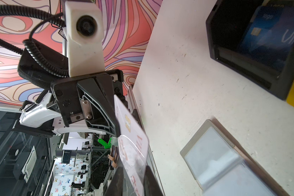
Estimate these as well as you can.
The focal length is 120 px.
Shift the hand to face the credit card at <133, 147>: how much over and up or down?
Right by 0.1 in / up by 0.7 in
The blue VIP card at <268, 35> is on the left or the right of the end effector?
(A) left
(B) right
(B)
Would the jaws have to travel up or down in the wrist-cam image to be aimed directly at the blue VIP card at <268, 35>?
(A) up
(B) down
(A)
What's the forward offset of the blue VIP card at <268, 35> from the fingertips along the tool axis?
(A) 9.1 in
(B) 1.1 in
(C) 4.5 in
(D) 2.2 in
(C)
